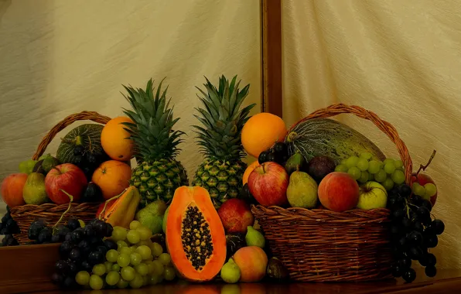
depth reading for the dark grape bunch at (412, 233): 165 cm.
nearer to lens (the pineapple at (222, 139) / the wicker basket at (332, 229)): The wicker basket.
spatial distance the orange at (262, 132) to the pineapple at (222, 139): 10 cm.
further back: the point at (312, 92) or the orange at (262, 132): The point at (312, 92).
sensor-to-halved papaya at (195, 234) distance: 174 cm.
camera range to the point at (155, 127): 193 cm.
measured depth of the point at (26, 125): 189 cm.
